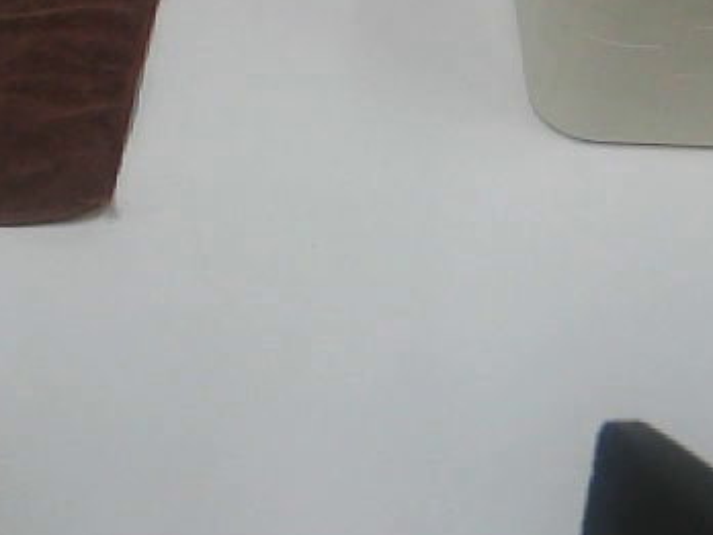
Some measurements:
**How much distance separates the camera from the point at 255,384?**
39.7 cm

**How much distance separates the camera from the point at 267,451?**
37.9 cm

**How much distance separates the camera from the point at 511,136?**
49.0 cm

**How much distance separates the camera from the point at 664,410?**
40.3 cm

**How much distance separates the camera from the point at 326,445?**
38.3 cm

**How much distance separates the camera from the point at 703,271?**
44.7 cm

